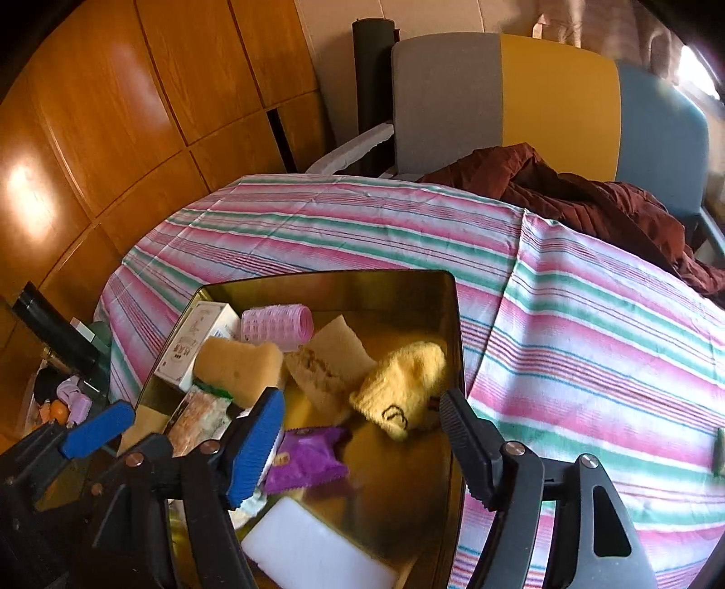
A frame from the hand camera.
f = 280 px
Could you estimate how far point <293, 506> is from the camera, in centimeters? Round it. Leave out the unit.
15
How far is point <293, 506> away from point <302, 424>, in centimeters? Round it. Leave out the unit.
7
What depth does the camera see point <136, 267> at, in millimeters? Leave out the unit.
513
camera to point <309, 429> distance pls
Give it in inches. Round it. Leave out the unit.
7
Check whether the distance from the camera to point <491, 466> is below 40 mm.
No.
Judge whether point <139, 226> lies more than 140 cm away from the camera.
No.
